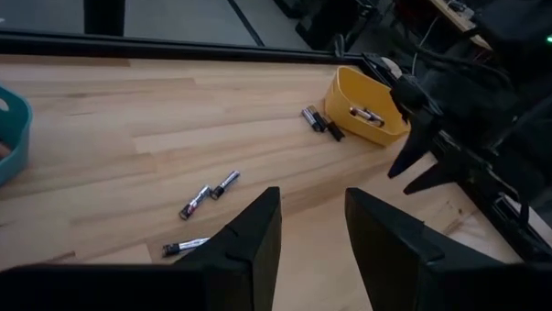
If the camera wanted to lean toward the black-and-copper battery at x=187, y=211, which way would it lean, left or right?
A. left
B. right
A. left
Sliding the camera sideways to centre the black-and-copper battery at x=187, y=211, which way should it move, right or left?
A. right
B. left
B. left
